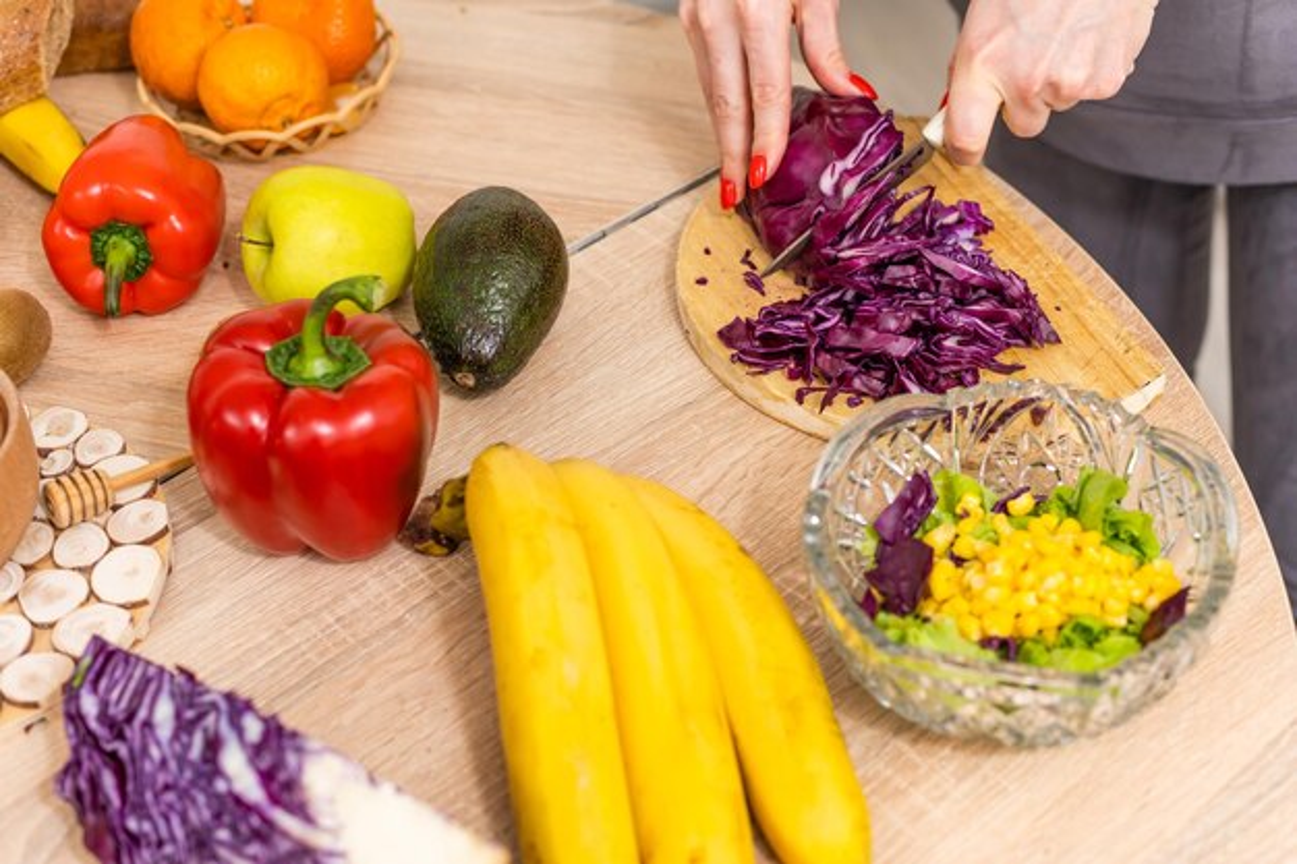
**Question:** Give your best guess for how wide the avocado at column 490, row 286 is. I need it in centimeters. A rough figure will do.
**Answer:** around 7 centimeters

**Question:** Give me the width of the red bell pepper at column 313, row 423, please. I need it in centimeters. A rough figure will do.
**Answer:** around 10 centimeters

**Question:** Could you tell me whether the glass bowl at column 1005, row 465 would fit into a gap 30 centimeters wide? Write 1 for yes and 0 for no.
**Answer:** 1

